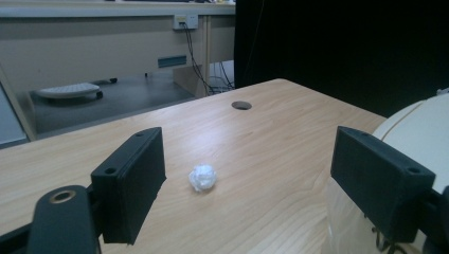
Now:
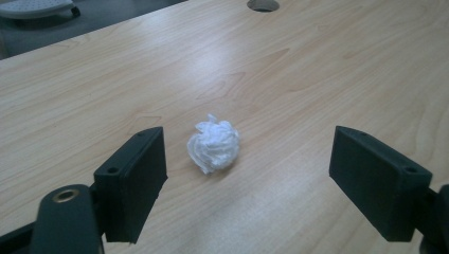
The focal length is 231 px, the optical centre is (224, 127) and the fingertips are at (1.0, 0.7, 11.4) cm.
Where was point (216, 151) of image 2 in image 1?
[203, 178]
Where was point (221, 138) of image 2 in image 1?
[206, 171]
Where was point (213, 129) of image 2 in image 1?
[202, 168]
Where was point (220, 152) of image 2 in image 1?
[205, 179]
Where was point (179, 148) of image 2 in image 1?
[183, 180]
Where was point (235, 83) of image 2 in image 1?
[218, 149]
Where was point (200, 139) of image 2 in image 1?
[195, 172]
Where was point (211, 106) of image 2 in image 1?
[203, 160]
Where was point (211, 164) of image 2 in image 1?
[200, 185]
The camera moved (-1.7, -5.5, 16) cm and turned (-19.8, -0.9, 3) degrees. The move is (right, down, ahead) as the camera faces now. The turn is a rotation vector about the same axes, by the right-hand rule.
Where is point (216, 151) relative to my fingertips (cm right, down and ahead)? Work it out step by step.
Same point in image 1: (203, 178)
Lens distortion: small
Without the rotation = (203, 178) rotated by (19.8, 0.9, -3) degrees = (208, 98)
Disparity in y = 98 − 151 = -53 px
Pixels from centre = 98 − 127 = -29 px
Depth = (focal length × move down − pixels from centre × move ahead) ÷ disparity = (231 × (-5.5) − (-29) × 16) ÷ (-53) = (-1270.5 − (-464)) ÷ (-53) = -806.5 ÷ (-53) = 15.2 cm
Right of the camera = (x − centre x) × depth ÷ focal length = (216 − 224) × 15.2 ÷ 231 = -0.5 cm
Down from the camera = (y − centre y) × depth ÷ focal length = (151 − 127) × 15.2 ÷ 231 = 1.6 cm
From the fingertips = (right, down, depth) − fingertips = (-0.5, 1.6, 15.2) − (1.0, 0.7, 11.4) = (-1.5, 0.9, 3.8) cm
Would closing now pinch that exact spot? no
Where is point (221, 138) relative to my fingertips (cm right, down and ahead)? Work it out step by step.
Same point in image 1: (206, 171)
Lens distortion: small
Without the rotation = (206, 171) rotated by (19.8, 0.9, -3) degrees = (210, 91)
Disparity in y = 91 − 138 = -47 px
Pixels from centre = 91 − 127 = -36 px
Depth = (focal length × move down − pixels from centre × move ahead) ÷ disparity = (231 × (-5.5) − (-36) × 16) ÷ (-47) = (-1270.5 − (-576)) ÷ (-47) = -694.5 ÷ (-47) = 14.8 cm
Right of the camera = (x − centre x) × depth ÷ focal length = (221 − 224) × 14.8 ÷ 231 = -0.2 cm
Down from the camera = (y − centre y) × depth ÷ focal length = (138 − 127) × 14.8 ÷ 231 = 0.7 cm
From the fingertips = (right, down, depth) − fingertips = (-0.2, 0.7, 14.8) − (1.0, 0.7, 11.4) = (-1.2, 0.0, 3.4) cm
Would closing now pinch that exact spot? no
